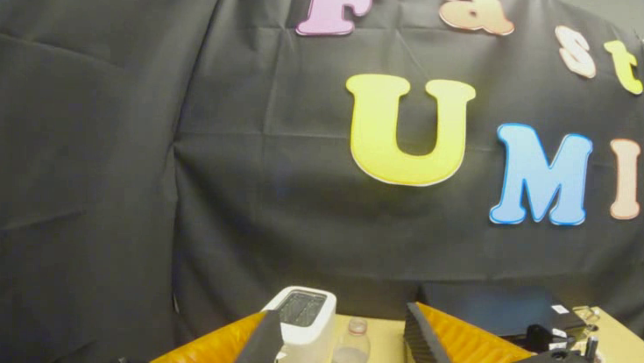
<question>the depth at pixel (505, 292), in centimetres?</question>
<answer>50.4 cm</answer>
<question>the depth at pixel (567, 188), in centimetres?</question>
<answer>61.0 cm</answer>
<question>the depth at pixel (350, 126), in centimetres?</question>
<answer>74.2 cm</answer>
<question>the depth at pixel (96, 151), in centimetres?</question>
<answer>49.9 cm</answer>
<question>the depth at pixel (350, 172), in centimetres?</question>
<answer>73.8 cm</answer>
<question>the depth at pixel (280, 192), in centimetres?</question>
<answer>77.1 cm</answer>
